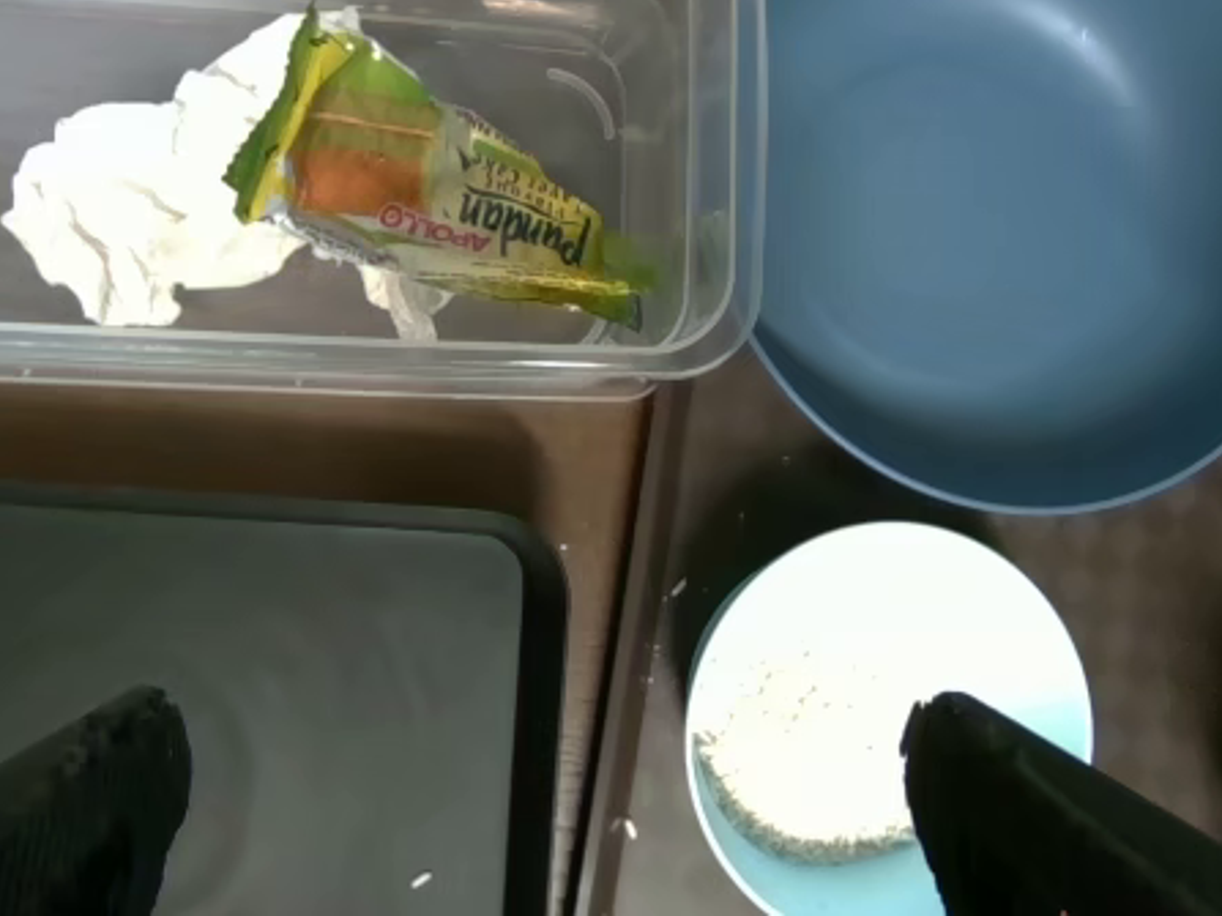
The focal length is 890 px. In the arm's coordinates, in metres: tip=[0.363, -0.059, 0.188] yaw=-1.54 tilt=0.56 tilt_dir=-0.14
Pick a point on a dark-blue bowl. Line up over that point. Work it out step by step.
Dark-blue bowl: pixel (1051, 231)
Where the gripper would land: (476, 582)
Gap right in the image ≈ 0.201 m
Gap up in the image ≈ 0.125 m
Image right, in the arm's axes = (cos(yaw), sin(yaw)) = (cos(-1.54), sin(-1.54)) = (0.031, -1.000)
Image up, in the arm's axes = (-sin(yaw), cos(yaw)) = (1.000, 0.031)
Move = gap right × image right + gap up × image up = 0.201 × (0.031, -1.000) + 0.125 × (1.000, 0.031) = (0.131, -0.197) m
New position = tip + move = (0.363, -0.059) + (0.131, -0.197) = (0.494, -0.256) m
Distance to move = √(0.131² + (-0.197)²) = 0.237 m
Lined up before the move (within 0.02 m)? 0.237 ≥ 0.02, so no
